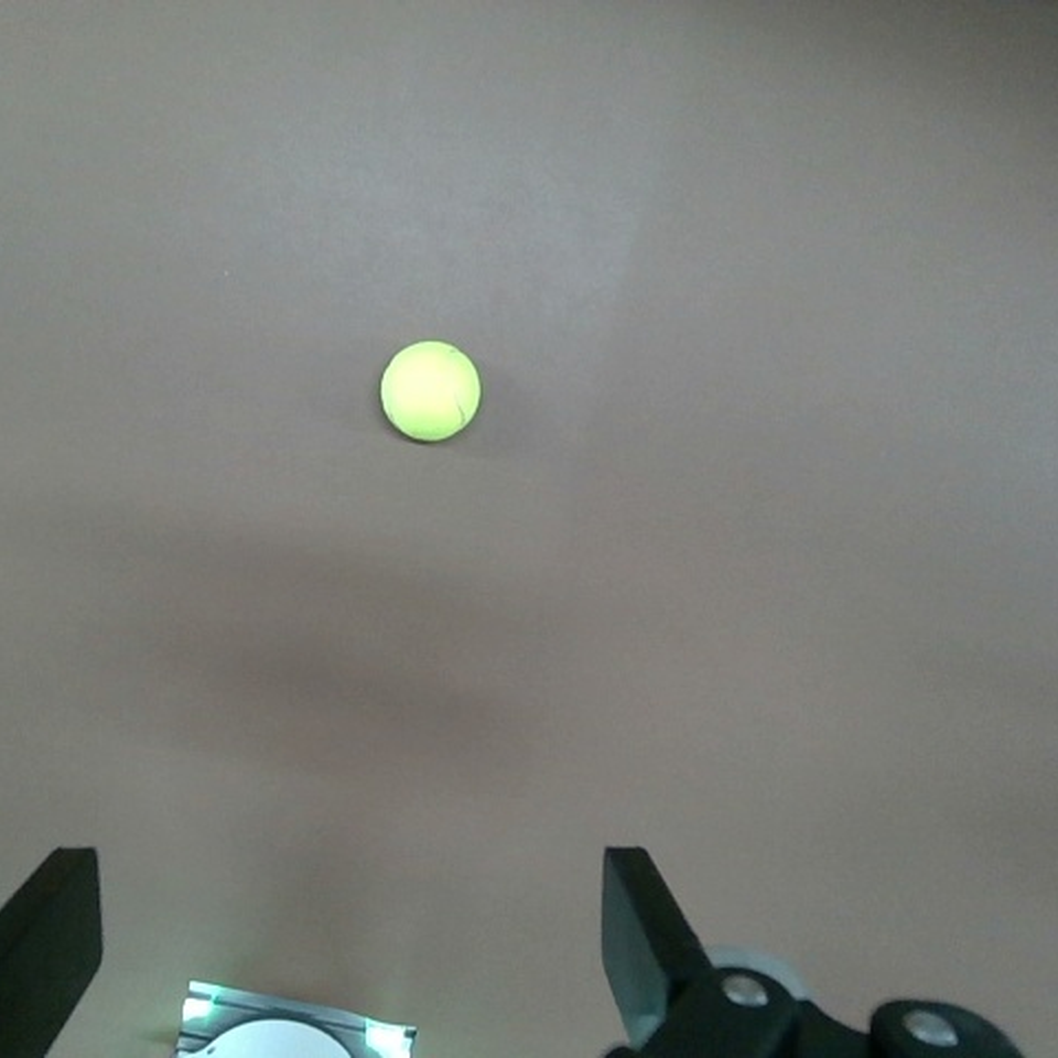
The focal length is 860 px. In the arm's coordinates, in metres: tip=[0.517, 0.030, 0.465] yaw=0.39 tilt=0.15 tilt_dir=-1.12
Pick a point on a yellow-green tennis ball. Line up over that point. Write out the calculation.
Yellow-green tennis ball: pixel (428, 380)
Going straight down, the gripper lands at: (387, 469)
Gap right in the picture ≈ 0.030 m
Gap up in the picture ≈ 0.067 m
Picture right, in the arm's axes = (cos(yaw), sin(yaw)) = (cos(0.39), sin(0.39)) = (0.925, 0.380)
Picture up, in the arm's axes = (-sin(yaw), cos(yaw)) = (-0.380, 0.925)
Move = gap right × picture right + gap up × picture up = 0.030 × (0.925, 0.380) + 0.067 × (-0.380, 0.925) = (0.002, 0.073) m
New position = tip + move = (0.517, 0.030) + (0.002, 0.073) = (0.519, 0.103) m
Distance to move = √(0.002² + 0.073²) = 0.073 m
Lined up already (within 0.02 m)? 0.073 ≥ 0.02, so no
